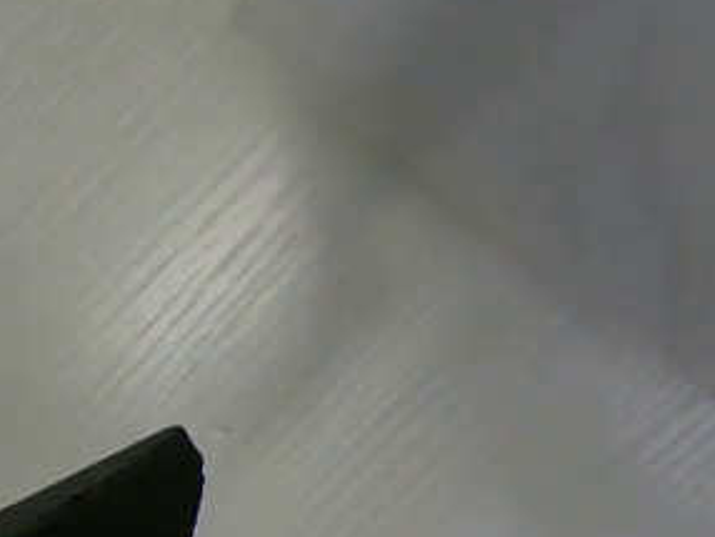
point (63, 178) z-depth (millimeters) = 241
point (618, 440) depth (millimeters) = 242
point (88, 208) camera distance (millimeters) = 242
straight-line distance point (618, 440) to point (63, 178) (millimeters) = 147
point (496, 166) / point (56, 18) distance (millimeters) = 102
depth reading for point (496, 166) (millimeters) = 225
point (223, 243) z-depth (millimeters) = 240
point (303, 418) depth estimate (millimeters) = 250
